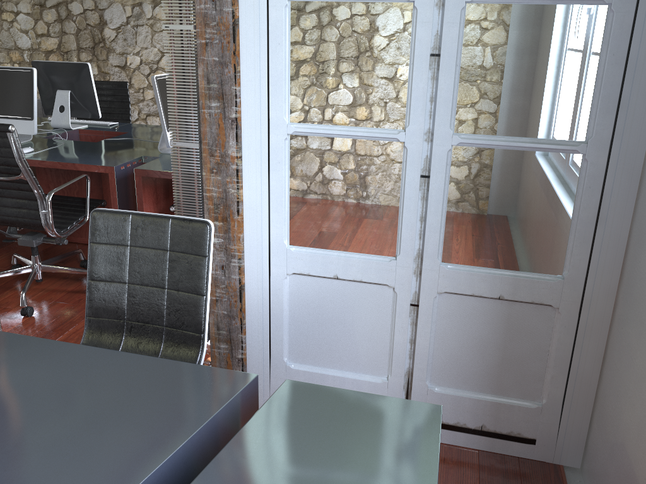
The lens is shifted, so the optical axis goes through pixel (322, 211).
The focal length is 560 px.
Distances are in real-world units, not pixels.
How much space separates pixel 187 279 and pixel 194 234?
0.48 ft

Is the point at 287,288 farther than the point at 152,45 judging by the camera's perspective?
No

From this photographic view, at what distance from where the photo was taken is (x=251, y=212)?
79.9 inches

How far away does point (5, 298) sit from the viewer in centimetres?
316

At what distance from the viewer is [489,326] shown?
6.43ft

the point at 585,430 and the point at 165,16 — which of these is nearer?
the point at 585,430

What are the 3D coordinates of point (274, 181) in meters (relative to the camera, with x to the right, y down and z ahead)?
(-0.17, -0.10, 1.97)

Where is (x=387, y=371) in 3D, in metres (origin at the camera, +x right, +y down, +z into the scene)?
(0.24, 0.61, 2.11)

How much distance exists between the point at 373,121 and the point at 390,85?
130mm

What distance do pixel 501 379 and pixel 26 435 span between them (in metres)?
1.52

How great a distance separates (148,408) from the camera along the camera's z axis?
1.27 m

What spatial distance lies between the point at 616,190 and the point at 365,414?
106 cm

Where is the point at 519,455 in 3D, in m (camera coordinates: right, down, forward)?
(0.73, 0.90, 2.06)

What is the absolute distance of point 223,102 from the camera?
192cm

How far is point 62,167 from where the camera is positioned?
10.5 ft

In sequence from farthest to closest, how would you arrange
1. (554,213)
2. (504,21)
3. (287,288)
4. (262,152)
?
(287,288) > (262,152) > (554,213) > (504,21)

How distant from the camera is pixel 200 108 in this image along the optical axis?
1947 mm

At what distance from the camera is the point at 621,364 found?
1.71m

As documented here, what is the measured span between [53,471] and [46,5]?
204 inches

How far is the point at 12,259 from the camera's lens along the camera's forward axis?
342cm

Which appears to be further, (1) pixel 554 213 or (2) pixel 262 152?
(2) pixel 262 152

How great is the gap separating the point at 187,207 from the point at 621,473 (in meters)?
1.64

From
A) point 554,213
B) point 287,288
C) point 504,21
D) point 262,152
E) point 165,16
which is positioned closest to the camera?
point 504,21
